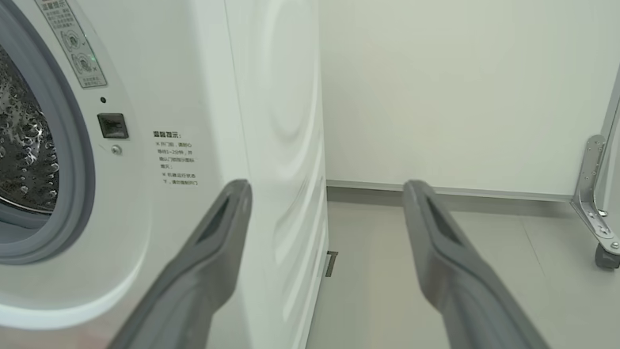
camera-nearest of pixel (x=251, y=105) and pixel (x=85, y=16) - Pixel (x=85, y=16)
real distance pixel (x=85, y=16) to pixel (x=607, y=180) - 1062 millimetres
pixel (x=24, y=165) depth value - 470 millimetres
pixel (x=607, y=180) camera depth - 894 millimetres
lens-to-pixel (x=575, y=29) distance - 776 millimetres
pixel (x=570, y=73) range from camera - 811 millimetres
estimated 3D distance, pixel (x=469, y=189) to pixel (x=251, y=105) - 755 millimetres
d(pixel (x=570, y=73), pixel (x=575, y=29)) - 87 millimetres
